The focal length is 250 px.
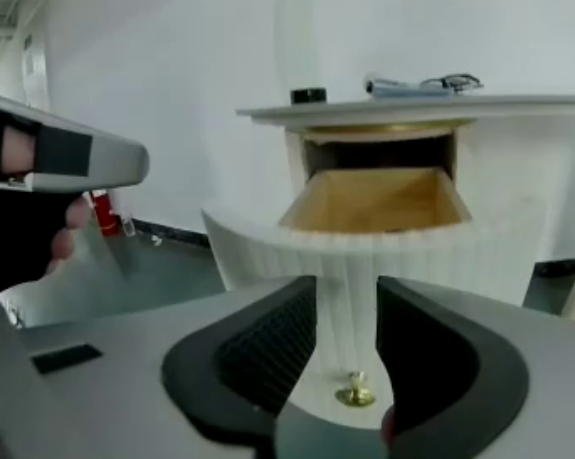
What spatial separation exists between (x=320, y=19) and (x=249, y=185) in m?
0.731

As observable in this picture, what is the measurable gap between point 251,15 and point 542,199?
4.183 ft

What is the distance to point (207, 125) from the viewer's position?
1064mm

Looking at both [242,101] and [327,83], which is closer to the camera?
[327,83]

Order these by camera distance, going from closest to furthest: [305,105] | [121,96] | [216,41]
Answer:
[305,105], [216,41], [121,96]

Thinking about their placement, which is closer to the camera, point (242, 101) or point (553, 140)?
point (553, 140)

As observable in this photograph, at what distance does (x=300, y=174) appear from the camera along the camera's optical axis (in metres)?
0.431

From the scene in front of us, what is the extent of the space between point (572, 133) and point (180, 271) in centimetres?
175.0

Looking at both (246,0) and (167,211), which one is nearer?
(246,0)

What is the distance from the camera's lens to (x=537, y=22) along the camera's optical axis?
1.154 feet

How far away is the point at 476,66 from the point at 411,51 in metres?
0.218

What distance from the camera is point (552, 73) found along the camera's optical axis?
40.9 cm

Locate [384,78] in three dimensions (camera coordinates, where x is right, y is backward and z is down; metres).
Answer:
(0.299, -0.665, -0.474)

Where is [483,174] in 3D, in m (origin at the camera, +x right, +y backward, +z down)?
(0.641, -0.668, -0.151)

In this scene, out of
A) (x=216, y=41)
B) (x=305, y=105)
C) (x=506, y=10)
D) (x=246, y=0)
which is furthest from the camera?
(x=216, y=41)

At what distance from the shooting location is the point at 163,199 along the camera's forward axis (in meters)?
1.449

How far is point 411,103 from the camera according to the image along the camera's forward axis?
0.207 m

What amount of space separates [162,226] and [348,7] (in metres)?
1.529

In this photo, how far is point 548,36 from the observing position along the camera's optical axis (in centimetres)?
35.4

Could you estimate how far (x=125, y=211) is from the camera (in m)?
1.725

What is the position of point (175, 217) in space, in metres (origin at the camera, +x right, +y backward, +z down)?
(-0.641, -1.474, -0.048)

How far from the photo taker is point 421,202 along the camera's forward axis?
0.399 metres

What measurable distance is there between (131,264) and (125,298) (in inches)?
10.44
